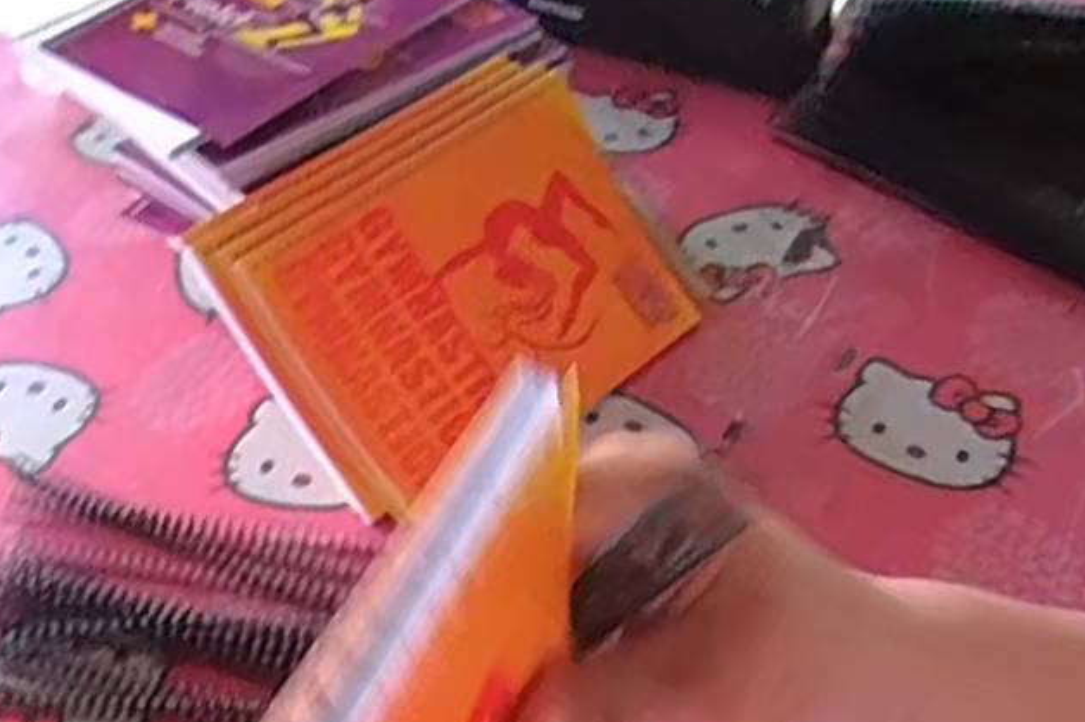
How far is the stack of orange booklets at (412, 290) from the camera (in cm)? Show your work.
Opposite edges: (270, 390), (621, 184)
Real size ~ 19.7 cm
Apparent size = sqrt((621 - 270)**2 + (390 - 184)**2) = 407 px
Focal length ~ 1100 px
Depth = focal length * real size / apparent size = 1100 * 19.7 / 407 = 53.2 cm
